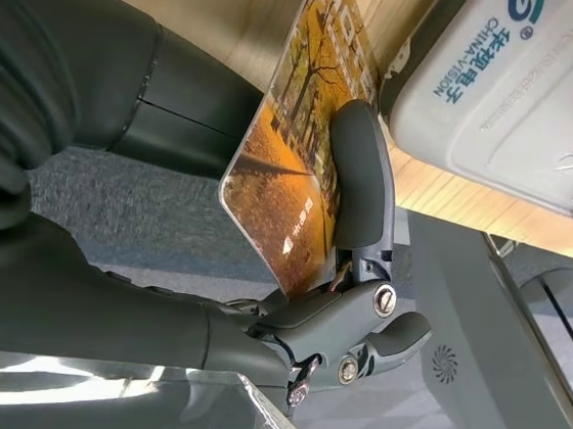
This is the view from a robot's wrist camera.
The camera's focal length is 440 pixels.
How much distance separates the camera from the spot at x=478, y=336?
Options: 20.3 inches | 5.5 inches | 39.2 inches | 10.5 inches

39.2 inches

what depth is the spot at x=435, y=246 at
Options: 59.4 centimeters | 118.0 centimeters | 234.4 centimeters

118.0 centimeters

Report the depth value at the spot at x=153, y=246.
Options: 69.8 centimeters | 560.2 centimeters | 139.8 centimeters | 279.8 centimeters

139.8 centimeters

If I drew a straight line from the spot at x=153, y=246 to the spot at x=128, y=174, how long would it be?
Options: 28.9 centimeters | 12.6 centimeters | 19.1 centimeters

28.9 centimeters

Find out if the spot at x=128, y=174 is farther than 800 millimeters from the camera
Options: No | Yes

Yes

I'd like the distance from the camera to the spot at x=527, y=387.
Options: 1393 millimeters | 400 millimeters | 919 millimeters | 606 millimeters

919 millimeters

